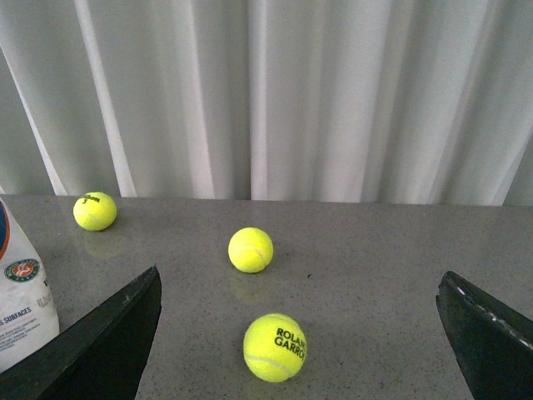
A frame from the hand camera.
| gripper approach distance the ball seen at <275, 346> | 5.5 inches |
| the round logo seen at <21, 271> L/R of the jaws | Left |
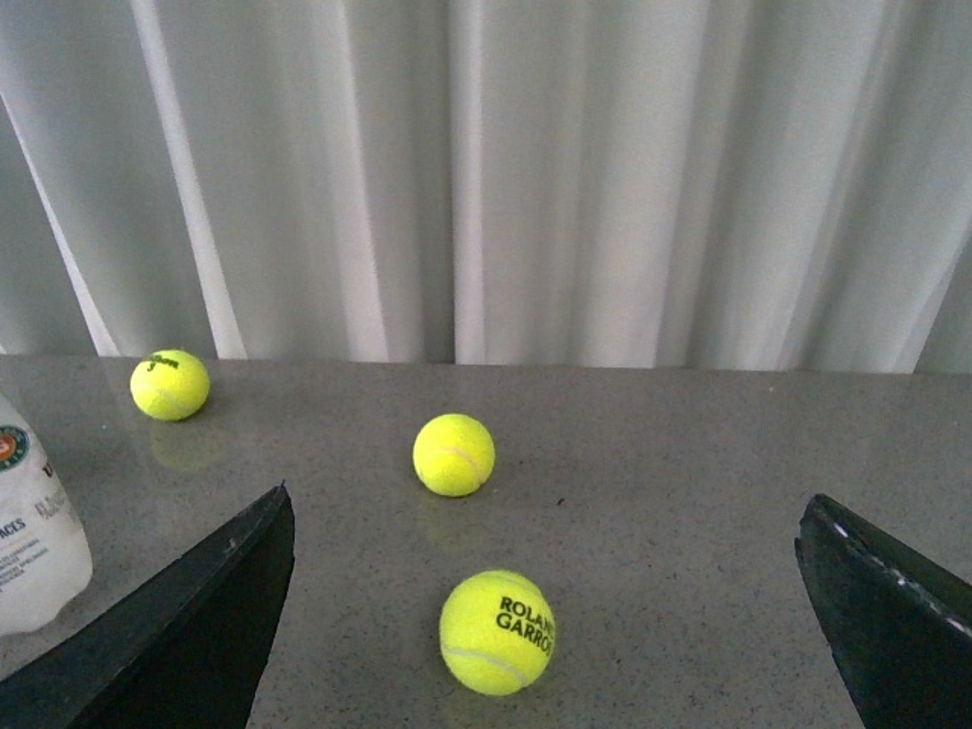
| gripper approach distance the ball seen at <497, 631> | 5.5 inches |
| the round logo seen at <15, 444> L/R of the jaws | Left |
